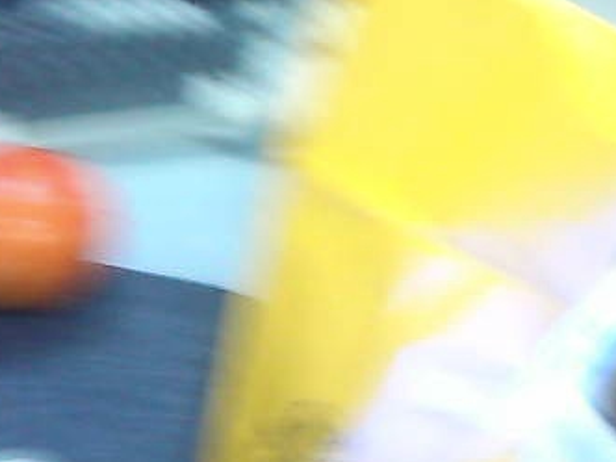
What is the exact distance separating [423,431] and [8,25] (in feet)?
1.38

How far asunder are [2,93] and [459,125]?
40.0 cm

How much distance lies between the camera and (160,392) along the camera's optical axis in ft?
1.30

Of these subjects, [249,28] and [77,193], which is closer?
[77,193]

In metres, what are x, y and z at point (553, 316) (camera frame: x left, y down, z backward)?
(-0.067, 0.024, -0.226)

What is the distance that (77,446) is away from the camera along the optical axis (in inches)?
14.71

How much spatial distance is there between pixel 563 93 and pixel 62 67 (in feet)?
1.41

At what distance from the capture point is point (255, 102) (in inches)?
22.13

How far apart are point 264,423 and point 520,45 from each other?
0.537 feet

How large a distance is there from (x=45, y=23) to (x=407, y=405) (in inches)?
16.47

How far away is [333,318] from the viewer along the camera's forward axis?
0.812ft

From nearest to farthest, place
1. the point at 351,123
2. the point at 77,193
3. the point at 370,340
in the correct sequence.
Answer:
the point at 351,123, the point at 370,340, the point at 77,193

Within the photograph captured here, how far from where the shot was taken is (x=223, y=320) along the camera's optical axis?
0.43 metres

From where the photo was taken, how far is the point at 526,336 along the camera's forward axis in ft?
0.76

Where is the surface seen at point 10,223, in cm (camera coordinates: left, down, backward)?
(12.4, -0.4, -38.1)

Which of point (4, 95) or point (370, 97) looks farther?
point (4, 95)

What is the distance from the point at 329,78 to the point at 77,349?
0.24 metres

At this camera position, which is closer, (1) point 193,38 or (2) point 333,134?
(2) point 333,134

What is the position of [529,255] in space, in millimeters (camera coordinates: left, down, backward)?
(-56, 6, -210)

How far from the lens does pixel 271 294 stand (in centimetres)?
26.1

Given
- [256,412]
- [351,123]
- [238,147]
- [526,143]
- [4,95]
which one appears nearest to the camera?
[526,143]

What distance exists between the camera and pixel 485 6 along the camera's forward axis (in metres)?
0.18

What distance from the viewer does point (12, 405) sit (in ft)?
1.27
